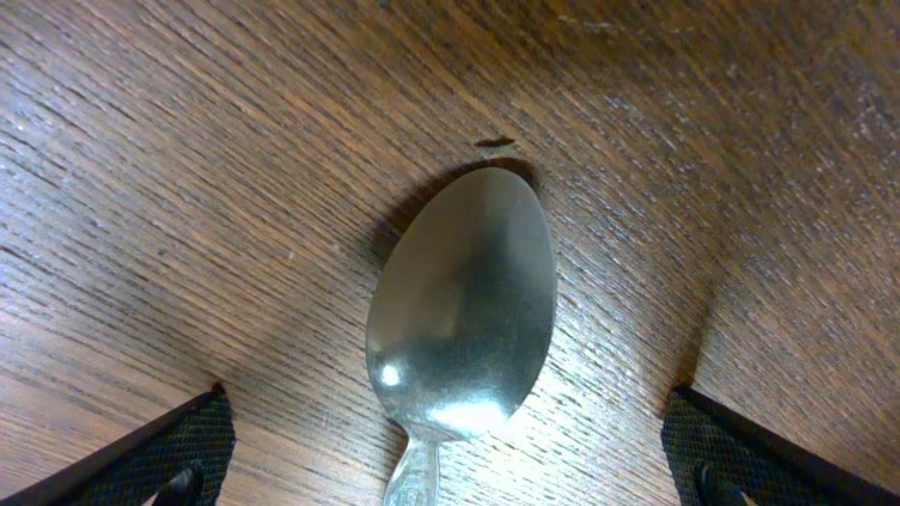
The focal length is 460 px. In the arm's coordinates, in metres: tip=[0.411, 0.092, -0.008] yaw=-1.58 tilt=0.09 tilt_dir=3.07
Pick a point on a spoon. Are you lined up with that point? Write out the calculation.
Spoon: pixel (464, 301)
Spot straight below the gripper: (446, 406)
Gap right in the image ≈ 0.004 m
Gap up in the image ≈ 0.038 m
Image right, in the arm's axes = (cos(yaw), sin(yaw)) = (cos(-1.58), sin(-1.58)) = (-0.009, -1.000)
Image up, in the arm's axes = (-sin(yaw), cos(yaw)) = (1.000, -0.009)
Move = gap right * image right + gap up * image up = 0.004 * (-0.009, -1.000) + 0.038 * (1.000, -0.009) = (0.038, -0.004) m
Goal = tip + move = (0.411, 0.092) + (0.038, -0.004) = (0.449, 0.088) m
Length of the move = sqrt(0.038^2 + (-0.004)^2) = 0.038 m
Lined up (within 0.02 m)? 0.038 >= 0.02, so no
